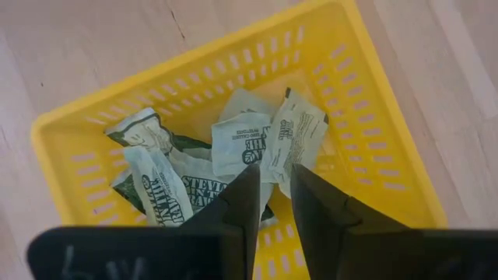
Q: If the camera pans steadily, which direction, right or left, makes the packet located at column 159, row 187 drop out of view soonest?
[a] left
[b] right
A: b
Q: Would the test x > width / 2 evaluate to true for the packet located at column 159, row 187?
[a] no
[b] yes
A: a
